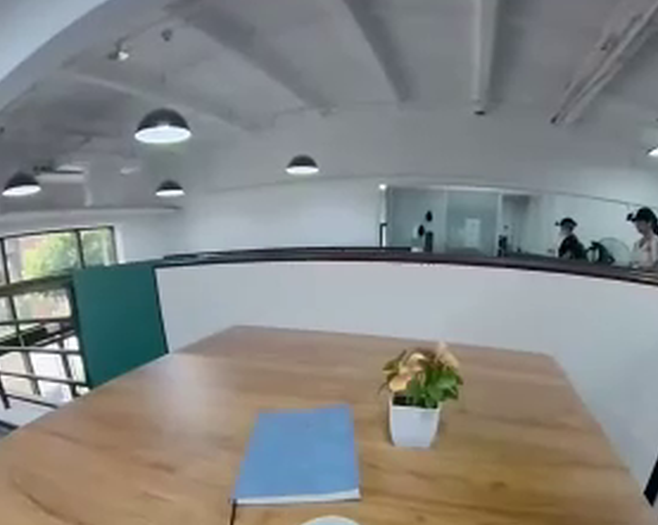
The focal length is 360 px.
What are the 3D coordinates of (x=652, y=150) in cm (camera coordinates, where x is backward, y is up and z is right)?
(-473.6, 228.0, 505.5)

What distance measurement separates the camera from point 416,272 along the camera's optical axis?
3.326 ft

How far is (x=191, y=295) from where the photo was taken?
131.1 cm

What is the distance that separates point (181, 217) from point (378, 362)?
727.4 cm

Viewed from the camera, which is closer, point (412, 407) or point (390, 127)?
point (412, 407)

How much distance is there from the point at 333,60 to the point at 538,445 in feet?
18.439

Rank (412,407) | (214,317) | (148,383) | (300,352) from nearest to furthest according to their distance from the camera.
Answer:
(412,407) → (148,383) → (300,352) → (214,317)

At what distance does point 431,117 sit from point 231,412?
21.167ft

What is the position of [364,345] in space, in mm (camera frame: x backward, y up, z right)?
(-964, -224, 95)

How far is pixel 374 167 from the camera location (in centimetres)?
650.7

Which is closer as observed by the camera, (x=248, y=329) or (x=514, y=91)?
(x=248, y=329)

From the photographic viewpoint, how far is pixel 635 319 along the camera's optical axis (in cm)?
78.5

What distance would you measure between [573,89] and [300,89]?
3.925 metres

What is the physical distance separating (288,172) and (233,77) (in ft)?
6.800

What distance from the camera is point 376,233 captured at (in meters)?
6.611

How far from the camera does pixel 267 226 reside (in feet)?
23.261

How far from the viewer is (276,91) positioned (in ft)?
19.036

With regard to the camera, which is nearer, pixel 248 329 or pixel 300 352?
pixel 300 352

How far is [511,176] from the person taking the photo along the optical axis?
5.731 metres

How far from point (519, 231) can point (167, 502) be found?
642.3cm

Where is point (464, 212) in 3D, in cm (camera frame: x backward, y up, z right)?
(-615.0, 94.8, 229.2)

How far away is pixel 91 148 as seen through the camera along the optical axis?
18.870 feet

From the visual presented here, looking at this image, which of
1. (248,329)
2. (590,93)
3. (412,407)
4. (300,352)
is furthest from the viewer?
(590,93)
